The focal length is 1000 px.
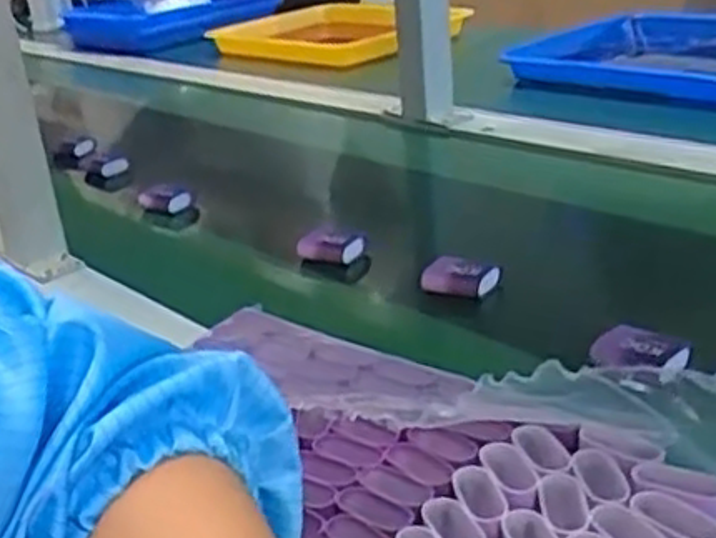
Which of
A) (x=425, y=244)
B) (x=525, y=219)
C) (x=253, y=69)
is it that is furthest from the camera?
(x=253, y=69)

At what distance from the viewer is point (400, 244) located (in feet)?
3.19

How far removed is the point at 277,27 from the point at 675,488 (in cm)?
118.6

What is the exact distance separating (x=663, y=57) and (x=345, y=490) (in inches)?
37.41

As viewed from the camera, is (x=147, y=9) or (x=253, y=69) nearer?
(x=253, y=69)

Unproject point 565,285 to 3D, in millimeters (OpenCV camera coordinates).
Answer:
(164, 14, 821)

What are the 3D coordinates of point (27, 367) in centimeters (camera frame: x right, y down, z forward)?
(-9.9, 2.9, 28.9)

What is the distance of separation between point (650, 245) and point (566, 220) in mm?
73

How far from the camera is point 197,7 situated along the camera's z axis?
164.7 cm

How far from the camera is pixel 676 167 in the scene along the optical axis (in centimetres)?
83.0

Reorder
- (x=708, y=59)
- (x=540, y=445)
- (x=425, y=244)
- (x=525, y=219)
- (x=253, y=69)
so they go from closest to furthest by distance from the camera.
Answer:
1. (x=540, y=445)
2. (x=525, y=219)
3. (x=425, y=244)
4. (x=708, y=59)
5. (x=253, y=69)

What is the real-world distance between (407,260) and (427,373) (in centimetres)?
51.5

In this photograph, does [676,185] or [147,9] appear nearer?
[676,185]

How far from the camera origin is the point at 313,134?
3.959 feet

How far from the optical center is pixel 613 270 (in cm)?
78.5

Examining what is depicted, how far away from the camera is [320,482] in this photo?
0.41 meters

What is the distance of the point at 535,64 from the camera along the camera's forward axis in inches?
43.46

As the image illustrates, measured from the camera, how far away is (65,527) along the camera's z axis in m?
0.29

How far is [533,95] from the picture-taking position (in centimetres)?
110.7

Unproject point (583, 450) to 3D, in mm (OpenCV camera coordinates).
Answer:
(89, 72, 403)

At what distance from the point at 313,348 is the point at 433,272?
185mm

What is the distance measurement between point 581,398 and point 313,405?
4.93 inches

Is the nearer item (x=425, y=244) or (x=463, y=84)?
(x=425, y=244)
